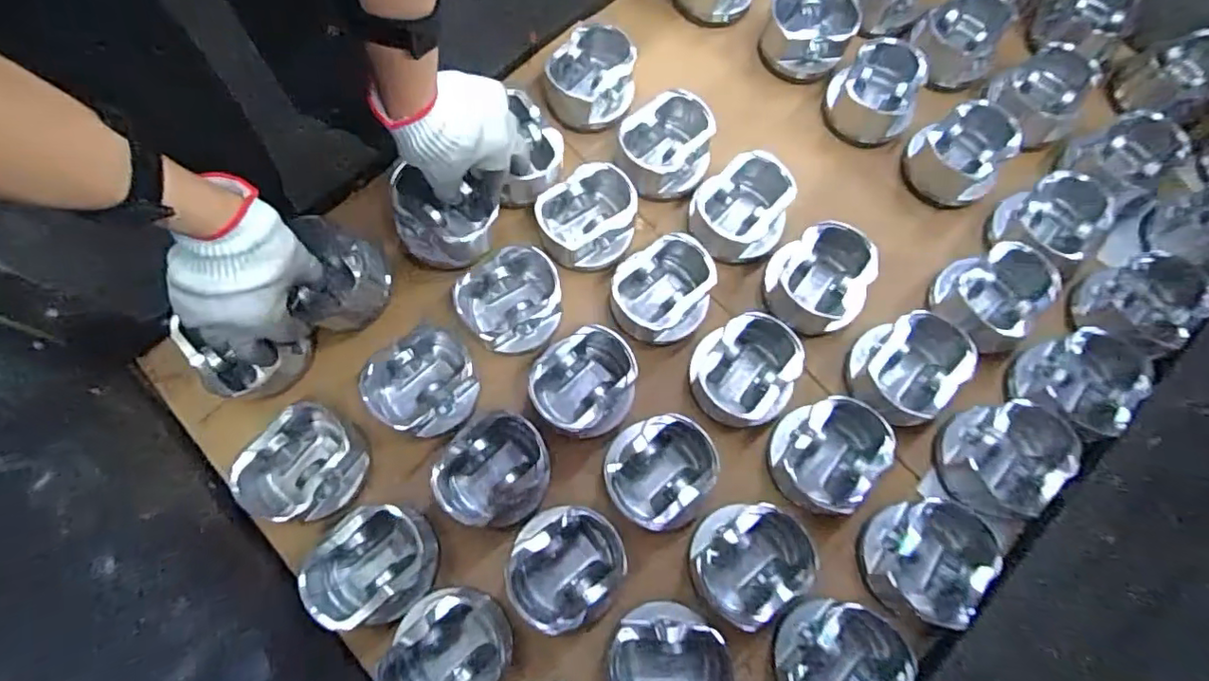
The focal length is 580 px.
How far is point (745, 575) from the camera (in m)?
0.465
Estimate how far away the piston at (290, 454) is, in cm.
49.1
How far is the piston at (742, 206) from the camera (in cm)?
57.3
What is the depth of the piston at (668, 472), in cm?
50.8
